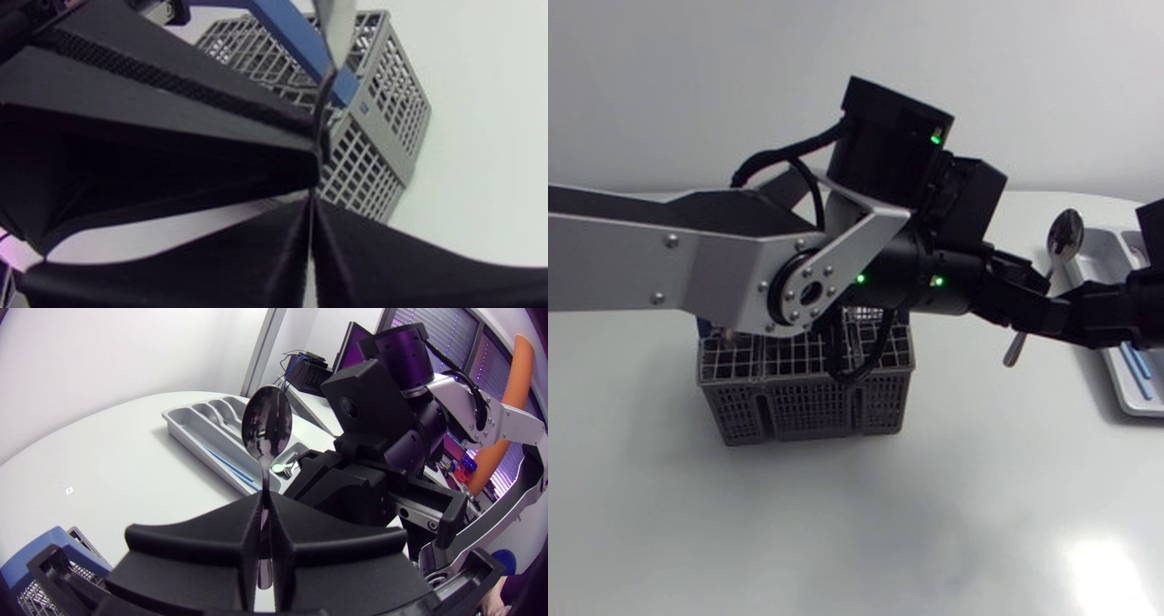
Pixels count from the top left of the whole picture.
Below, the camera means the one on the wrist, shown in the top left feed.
the camera and the point at (263, 261) more than 1in apart? Answer yes or no.

yes

the camera and the point at (496, 44) more than 5in apart? Answer yes or no.

yes

the camera and the point at (467, 143) more than 22in apart? Answer yes or no.

no

the camera and the point at (245, 111) more than 6in apart? Answer yes or no.

no

